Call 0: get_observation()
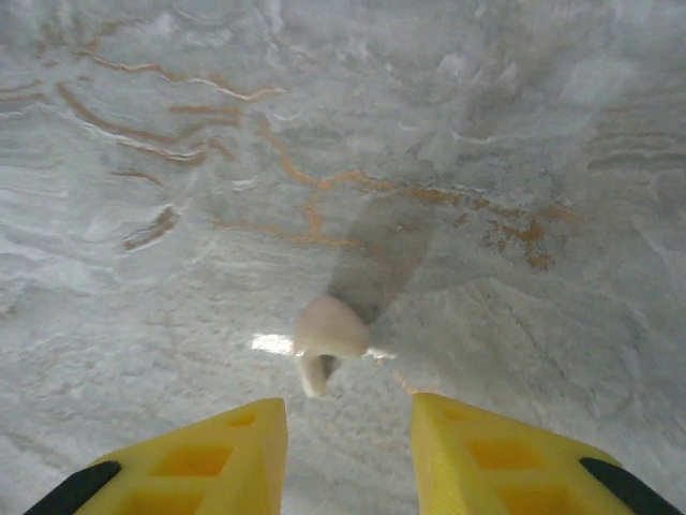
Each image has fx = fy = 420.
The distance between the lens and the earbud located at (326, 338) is 4.2 in.
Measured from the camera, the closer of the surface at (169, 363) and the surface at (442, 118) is the surface at (442, 118).
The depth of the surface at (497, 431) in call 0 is 2.8 in.
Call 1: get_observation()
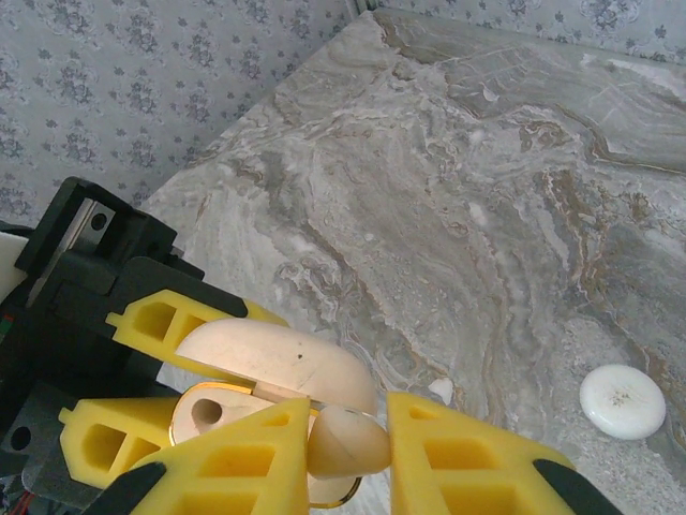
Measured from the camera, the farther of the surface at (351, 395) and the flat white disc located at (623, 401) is the flat white disc located at (623, 401).
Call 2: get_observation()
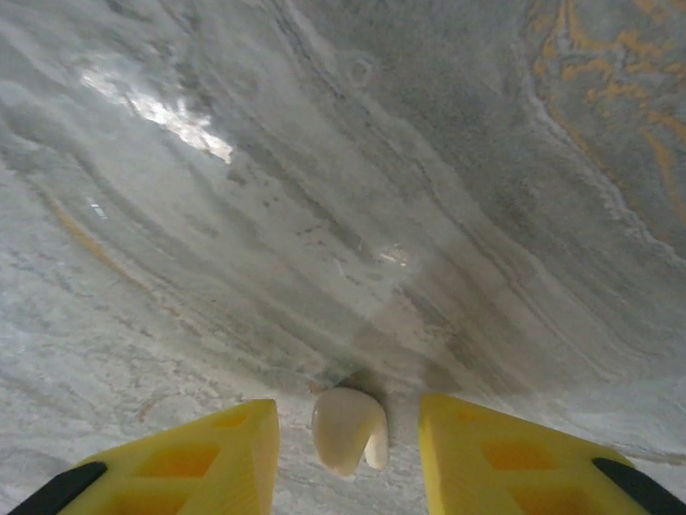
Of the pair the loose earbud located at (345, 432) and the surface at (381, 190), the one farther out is the loose earbud located at (345, 432).
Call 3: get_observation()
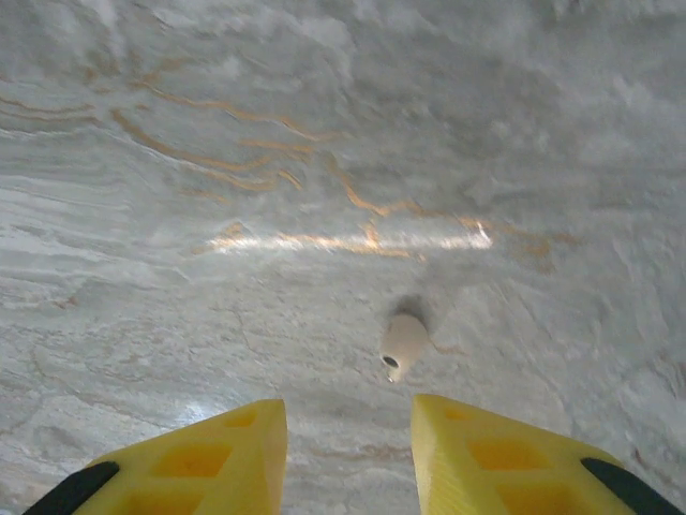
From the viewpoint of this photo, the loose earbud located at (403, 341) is 5.7 in away.
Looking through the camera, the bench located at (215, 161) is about 5.1 in away.
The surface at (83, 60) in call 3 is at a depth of 4.7 in.
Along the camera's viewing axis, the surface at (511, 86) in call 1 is 19.7 in out.
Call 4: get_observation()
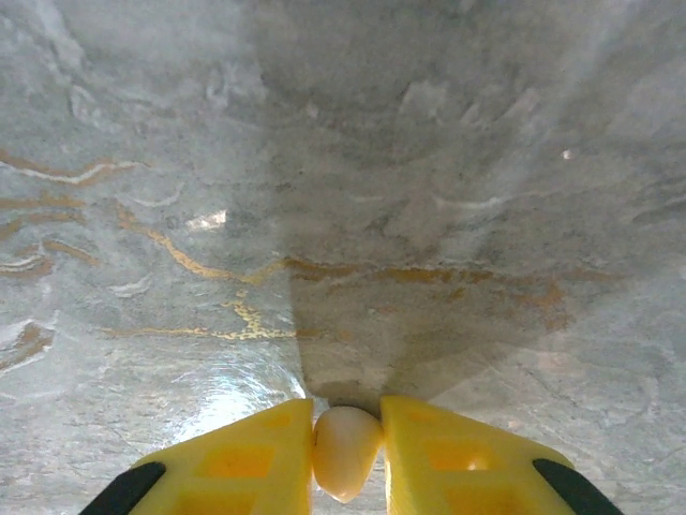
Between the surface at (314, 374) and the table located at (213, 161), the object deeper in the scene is the surface at (314, 374).
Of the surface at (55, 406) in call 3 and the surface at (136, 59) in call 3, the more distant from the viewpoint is the surface at (55, 406) in call 3.
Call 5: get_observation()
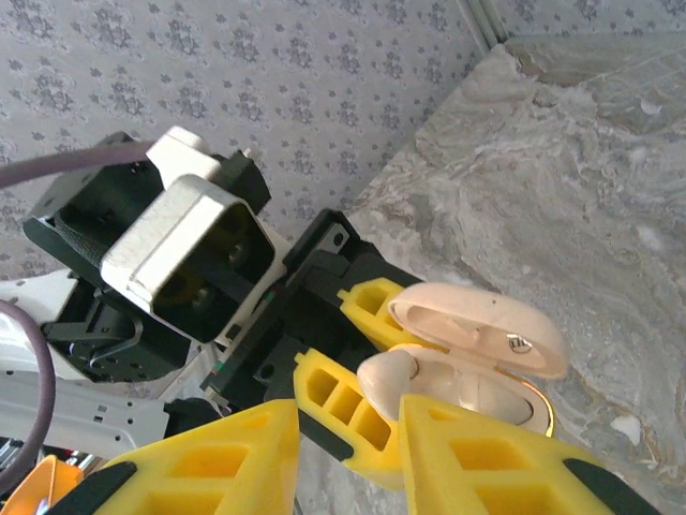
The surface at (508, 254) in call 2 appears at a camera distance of 2.9 in.
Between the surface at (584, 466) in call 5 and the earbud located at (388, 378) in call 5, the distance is 2.3 in.
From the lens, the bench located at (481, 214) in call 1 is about 16.5 in away.
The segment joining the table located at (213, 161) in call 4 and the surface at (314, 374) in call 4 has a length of 2.0 in.
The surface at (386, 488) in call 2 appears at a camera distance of 4.9 in.
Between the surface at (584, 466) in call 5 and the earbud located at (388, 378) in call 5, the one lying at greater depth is the earbud located at (388, 378) in call 5.
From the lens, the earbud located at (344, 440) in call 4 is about 3.4 in away.
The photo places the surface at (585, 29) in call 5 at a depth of 24.0 in.
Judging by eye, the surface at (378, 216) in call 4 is 2.4 in from the camera.
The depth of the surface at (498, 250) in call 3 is 5.1 in.
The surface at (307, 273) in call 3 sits 5.7 in from the camera.
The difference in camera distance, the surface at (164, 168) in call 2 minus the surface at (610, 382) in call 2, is -0.8 in.
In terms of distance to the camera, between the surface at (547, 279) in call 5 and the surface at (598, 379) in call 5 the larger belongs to the surface at (547, 279) in call 5.
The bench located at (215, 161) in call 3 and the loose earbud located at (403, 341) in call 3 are 3.4 in apart.
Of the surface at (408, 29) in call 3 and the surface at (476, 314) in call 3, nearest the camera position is the surface at (408, 29) in call 3.
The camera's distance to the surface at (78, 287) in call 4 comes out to 2.9 in.
